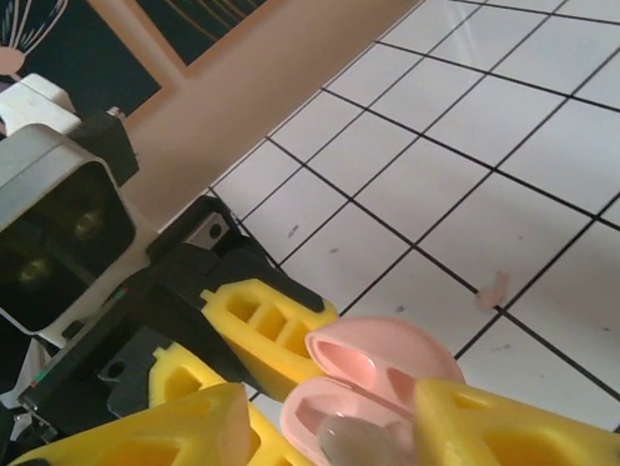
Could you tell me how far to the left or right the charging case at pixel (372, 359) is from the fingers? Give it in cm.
right: 1.1 centimetres
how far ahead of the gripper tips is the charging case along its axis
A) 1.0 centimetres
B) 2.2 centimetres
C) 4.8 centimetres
B) 2.2 centimetres
